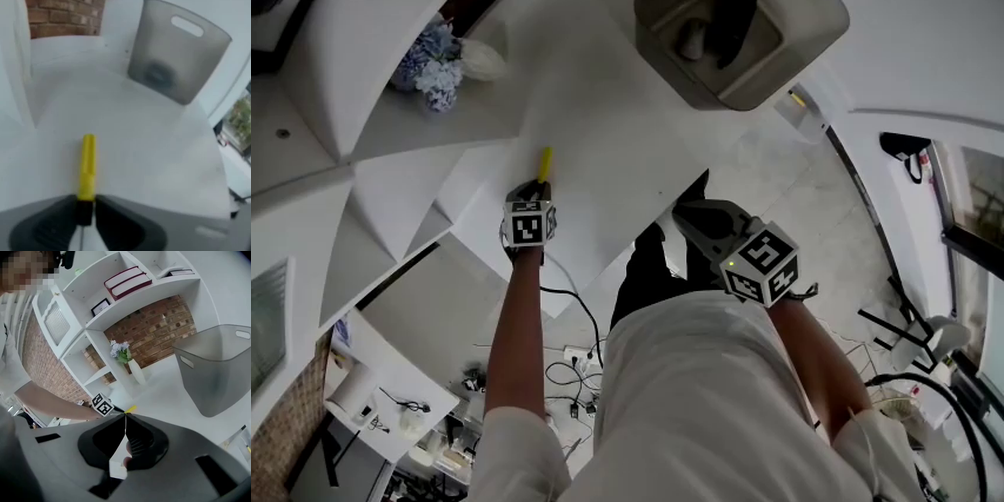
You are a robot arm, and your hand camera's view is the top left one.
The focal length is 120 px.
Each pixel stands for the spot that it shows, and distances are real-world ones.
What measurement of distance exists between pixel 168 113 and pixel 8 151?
0.318 meters

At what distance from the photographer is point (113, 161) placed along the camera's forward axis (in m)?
0.143

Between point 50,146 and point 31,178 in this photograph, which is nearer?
point 31,178

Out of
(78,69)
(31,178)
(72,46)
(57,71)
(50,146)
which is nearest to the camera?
(31,178)

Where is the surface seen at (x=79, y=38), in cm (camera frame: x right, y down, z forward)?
(-17.0, -39.8, 43.7)

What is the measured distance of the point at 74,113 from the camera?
176 mm

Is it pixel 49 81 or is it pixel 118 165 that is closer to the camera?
pixel 118 165

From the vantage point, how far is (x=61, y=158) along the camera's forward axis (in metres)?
0.115

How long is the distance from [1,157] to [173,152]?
0.251 meters

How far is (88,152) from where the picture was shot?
11.8 centimetres

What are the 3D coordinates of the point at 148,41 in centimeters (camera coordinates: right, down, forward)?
(7.1, -22.1, 29.3)

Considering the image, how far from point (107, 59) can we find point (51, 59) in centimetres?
24.0

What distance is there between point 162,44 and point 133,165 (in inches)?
12.07

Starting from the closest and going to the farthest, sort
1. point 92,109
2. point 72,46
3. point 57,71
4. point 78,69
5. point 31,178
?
point 31,178
point 92,109
point 57,71
point 78,69
point 72,46

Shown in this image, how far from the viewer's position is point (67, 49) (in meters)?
0.391

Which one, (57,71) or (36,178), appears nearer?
(36,178)

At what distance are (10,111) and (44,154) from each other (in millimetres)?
72

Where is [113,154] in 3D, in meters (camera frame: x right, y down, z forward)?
(-0.015, 0.037, 0.150)

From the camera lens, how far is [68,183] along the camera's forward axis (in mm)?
99

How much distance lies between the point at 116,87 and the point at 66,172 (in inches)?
9.52

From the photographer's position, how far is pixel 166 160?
0.182 meters

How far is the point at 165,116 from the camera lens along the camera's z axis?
0.277 meters

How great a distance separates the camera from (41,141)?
0.117 metres
